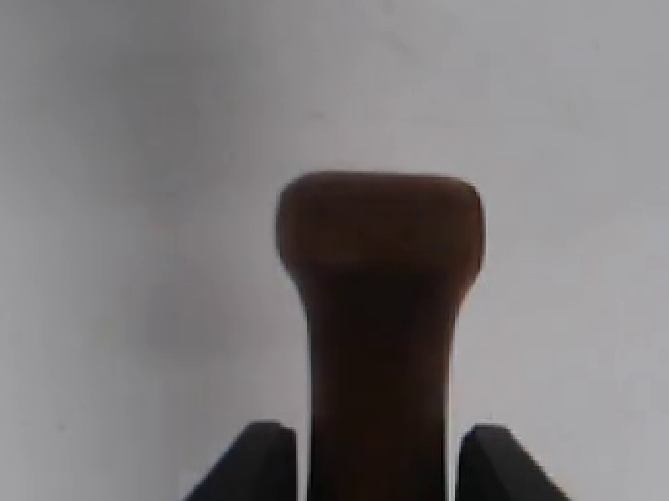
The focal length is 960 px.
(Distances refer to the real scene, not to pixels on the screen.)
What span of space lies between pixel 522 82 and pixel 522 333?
4.9 centimetres

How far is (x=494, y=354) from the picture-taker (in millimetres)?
186

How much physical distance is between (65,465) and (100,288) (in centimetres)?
3.4

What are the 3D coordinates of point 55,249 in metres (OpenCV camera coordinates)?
(-0.051, 0.000, 0.178)

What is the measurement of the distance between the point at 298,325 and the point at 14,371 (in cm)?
5.3

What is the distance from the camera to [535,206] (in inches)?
7.33

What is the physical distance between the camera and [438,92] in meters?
0.183

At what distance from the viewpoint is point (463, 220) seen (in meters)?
0.108

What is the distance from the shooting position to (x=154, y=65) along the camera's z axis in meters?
0.179

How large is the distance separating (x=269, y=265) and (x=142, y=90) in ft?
0.130

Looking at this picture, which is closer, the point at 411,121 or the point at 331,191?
the point at 331,191

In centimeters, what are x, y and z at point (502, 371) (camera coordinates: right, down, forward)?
(3.3, 2.4, 18.7)

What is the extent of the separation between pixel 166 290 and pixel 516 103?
0.076m

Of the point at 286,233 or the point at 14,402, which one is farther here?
the point at 14,402

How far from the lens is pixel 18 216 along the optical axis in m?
0.178

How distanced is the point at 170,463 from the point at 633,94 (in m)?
0.114

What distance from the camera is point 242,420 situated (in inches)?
7.19

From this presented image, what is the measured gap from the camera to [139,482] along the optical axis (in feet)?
0.595

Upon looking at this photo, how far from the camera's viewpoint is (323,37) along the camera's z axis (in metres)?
0.181

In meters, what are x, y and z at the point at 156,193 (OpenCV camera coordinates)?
(-0.033, -0.011, 0.180)
